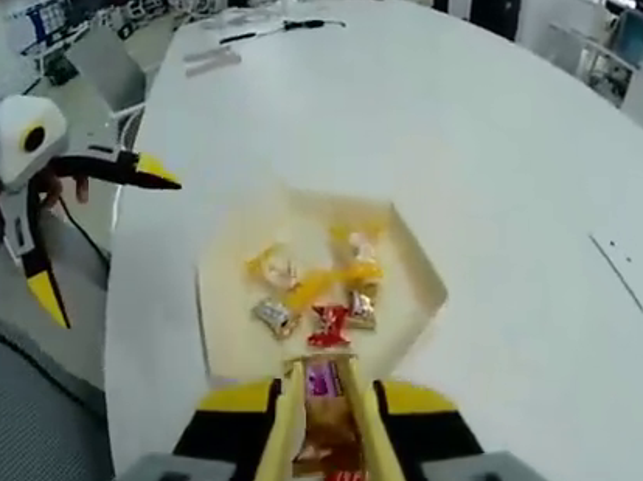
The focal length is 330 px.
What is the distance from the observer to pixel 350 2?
1269 mm

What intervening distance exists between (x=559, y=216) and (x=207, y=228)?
440 millimetres

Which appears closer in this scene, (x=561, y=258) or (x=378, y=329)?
(x=378, y=329)

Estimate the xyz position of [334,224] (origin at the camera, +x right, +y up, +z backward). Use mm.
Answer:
(13, 16, -327)

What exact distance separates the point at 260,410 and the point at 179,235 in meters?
0.314

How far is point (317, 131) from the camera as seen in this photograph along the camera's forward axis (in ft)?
1.553

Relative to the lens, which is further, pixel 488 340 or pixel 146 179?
pixel 146 179

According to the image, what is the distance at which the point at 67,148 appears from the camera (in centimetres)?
23.3

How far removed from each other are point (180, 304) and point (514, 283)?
33.5 centimetres

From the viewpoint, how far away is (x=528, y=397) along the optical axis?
21.4cm

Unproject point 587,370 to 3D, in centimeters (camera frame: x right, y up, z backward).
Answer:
(25.4, -12.6, -21.7)

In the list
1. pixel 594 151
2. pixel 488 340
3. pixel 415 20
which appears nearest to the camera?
pixel 488 340

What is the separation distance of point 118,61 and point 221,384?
61.17 inches

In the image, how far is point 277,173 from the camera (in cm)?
41.3

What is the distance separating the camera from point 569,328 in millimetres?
248

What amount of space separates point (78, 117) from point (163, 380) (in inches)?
141.07

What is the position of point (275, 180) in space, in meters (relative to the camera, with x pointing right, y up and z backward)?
(-0.058, 0.075, -0.403)

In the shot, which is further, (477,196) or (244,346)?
(477,196)

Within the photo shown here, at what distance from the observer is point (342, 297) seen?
0.283 meters

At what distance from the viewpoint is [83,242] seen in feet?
1.042

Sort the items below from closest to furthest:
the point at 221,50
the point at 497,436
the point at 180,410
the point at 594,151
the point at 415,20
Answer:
1. the point at 497,436
2. the point at 180,410
3. the point at 594,151
4. the point at 221,50
5. the point at 415,20

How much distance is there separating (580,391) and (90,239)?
552 millimetres

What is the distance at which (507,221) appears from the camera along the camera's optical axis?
34.1cm
